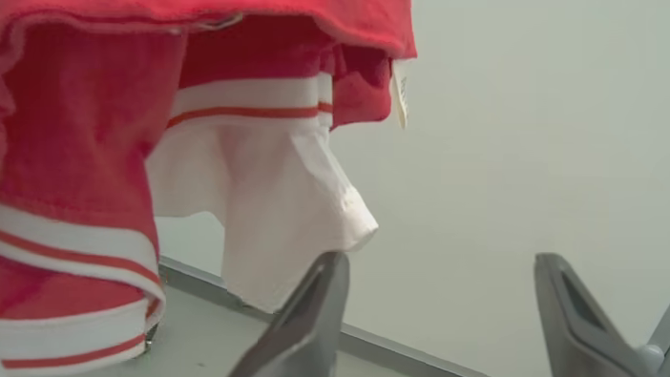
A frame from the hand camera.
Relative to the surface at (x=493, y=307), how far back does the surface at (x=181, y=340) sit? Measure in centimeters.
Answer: 18.2 cm.
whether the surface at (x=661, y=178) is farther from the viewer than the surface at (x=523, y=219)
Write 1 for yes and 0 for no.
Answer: 0
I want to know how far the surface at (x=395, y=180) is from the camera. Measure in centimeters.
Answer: 71.1 cm.
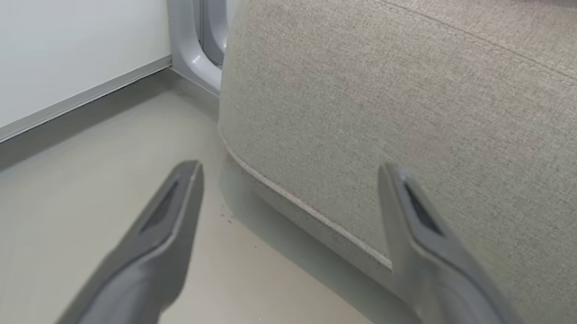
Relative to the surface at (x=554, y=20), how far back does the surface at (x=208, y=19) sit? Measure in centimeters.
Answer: 41.0 cm.
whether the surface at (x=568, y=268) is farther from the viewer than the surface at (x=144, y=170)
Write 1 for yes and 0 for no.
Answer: 0
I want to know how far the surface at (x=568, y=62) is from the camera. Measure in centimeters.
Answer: 29.8 cm.
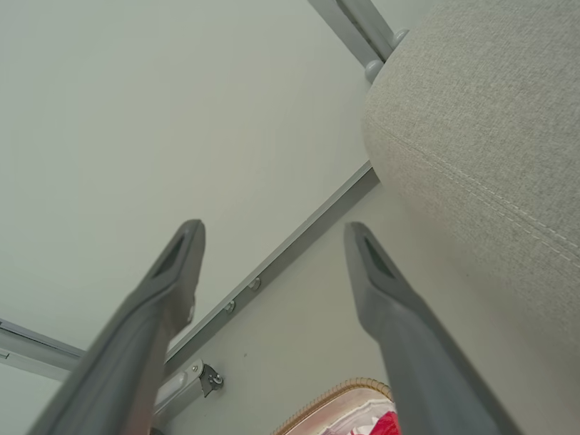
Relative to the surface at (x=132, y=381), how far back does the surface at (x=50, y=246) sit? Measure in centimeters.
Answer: 68.7 cm.
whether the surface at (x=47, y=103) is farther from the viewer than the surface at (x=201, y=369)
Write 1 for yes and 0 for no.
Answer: 0
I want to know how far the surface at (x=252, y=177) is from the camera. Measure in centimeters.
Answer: 77.5 cm.
